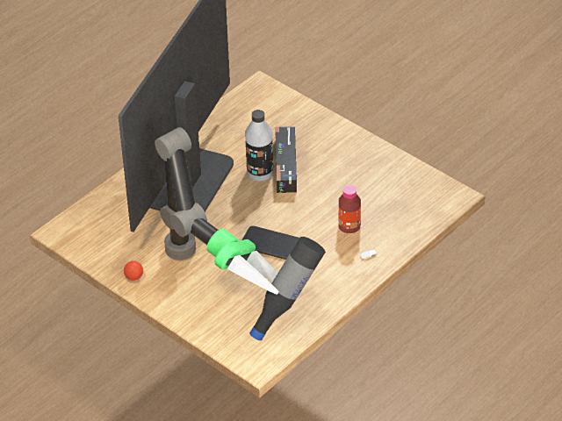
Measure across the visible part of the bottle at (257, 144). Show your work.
Real size ~ 6.0 cm
Edges: (246, 145), (272, 144)
Size in pixels = sqrt((272 - 246)**2 + (145 - 144)**2) = 26 px
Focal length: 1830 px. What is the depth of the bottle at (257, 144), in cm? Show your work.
Distance from the camera = focal length * real size / size in pixels = 1830 * 6.0 / 26 = 422.3 cm
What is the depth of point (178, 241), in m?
3.994
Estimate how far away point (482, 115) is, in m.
5.362
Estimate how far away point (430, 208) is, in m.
4.122
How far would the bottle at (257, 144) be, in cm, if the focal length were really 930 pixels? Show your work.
Distance from the camera = focal length * real size / size in pixels = 930 * 6.0 / 26 = 214.6 cm
